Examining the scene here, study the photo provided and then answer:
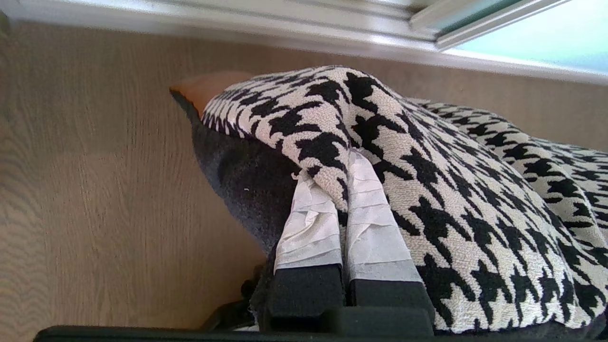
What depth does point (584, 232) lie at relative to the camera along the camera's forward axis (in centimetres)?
17.4

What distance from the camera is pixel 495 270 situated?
4.54 inches

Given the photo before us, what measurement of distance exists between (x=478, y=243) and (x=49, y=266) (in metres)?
0.682

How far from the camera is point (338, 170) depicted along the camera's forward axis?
4.20 inches

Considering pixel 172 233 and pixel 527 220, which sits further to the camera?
pixel 172 233

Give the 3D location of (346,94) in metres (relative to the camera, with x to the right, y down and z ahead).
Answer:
(0.019, -0.037, 0.144)

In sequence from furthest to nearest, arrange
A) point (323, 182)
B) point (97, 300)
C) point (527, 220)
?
1. point (97, 300)
2. point (527, 220)
3. point (323, 182)

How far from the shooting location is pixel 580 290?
5.55 inches

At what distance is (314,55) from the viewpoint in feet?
1.911

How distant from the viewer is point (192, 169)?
0.605 metres

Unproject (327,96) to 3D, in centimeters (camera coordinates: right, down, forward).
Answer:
(1.0, -3.4, 13.5)

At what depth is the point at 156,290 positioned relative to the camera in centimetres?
62.4

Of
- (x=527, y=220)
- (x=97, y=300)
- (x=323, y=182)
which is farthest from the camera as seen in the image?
(x=97, y=300)

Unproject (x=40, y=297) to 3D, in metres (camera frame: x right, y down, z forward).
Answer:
(-0.467, 0.216, 0.542)

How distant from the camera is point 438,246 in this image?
11.1cm

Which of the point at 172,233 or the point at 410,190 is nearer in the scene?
the point at 410,190

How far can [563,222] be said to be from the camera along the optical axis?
181 mm

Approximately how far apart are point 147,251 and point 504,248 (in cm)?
63.0

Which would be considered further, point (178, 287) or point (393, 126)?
point (178, 287)

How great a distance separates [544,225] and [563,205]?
49 mm

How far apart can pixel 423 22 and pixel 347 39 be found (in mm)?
191

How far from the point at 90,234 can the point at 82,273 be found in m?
0.074
